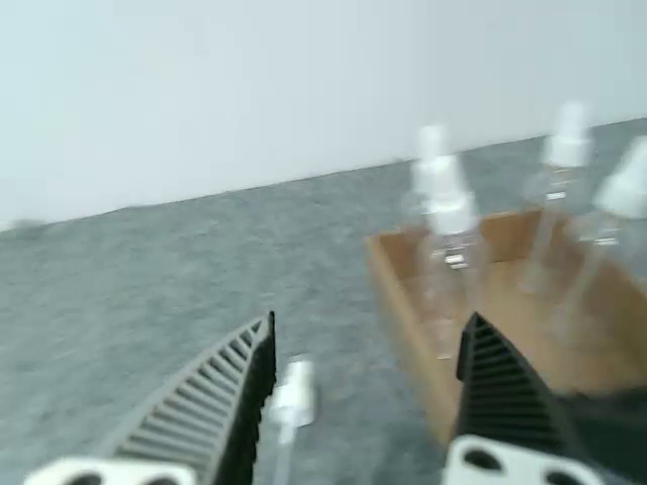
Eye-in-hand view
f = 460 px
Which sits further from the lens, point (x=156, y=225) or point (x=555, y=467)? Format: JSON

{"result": "point (x=156, y=225)"}

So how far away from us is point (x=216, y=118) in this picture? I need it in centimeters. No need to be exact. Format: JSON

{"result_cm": 52}

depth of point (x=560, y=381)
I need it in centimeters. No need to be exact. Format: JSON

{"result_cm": 32}

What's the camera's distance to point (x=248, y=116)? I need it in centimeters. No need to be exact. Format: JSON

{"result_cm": 53}

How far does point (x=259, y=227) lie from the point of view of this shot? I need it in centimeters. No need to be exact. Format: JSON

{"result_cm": 50}

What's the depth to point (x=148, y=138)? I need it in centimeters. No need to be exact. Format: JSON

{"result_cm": 52}

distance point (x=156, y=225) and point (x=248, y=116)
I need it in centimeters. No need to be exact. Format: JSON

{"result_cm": 16}

